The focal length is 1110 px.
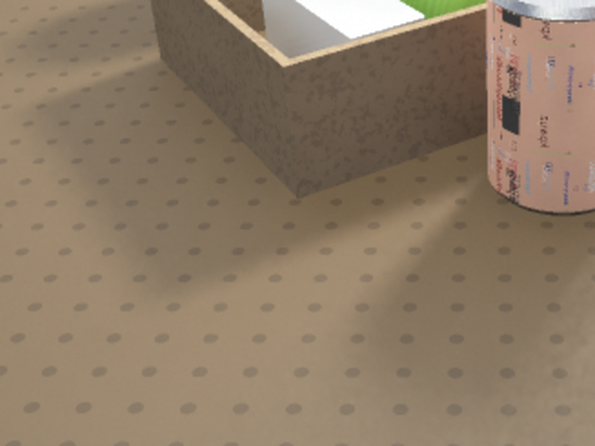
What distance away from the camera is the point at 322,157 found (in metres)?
0.562

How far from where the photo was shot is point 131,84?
0.694 m

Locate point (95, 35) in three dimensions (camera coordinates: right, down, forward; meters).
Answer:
(-0.135, -0.127, 0.760)

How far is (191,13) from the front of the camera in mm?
630

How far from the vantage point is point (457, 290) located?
493 millimetres

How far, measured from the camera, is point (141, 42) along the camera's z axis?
74.5 centimetres

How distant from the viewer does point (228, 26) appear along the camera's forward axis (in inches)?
22.83

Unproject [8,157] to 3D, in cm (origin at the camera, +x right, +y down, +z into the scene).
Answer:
(-15.8, -3.7, 63.2)

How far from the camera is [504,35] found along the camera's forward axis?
49.3 cm

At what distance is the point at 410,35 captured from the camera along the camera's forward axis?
550 millimetres
